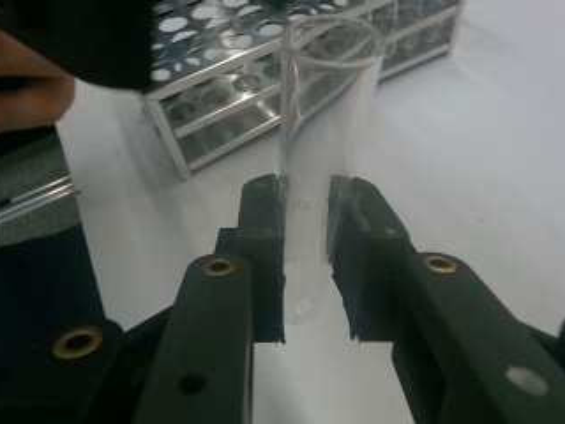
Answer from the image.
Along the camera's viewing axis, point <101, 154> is 11.6 in out.
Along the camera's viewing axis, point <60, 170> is 49.2 in out.
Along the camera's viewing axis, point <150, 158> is 11.2 in out.
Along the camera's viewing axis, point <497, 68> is 11.9 in out.
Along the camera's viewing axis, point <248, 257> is 3.1 in out.
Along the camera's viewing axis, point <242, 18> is 9.7 in out.
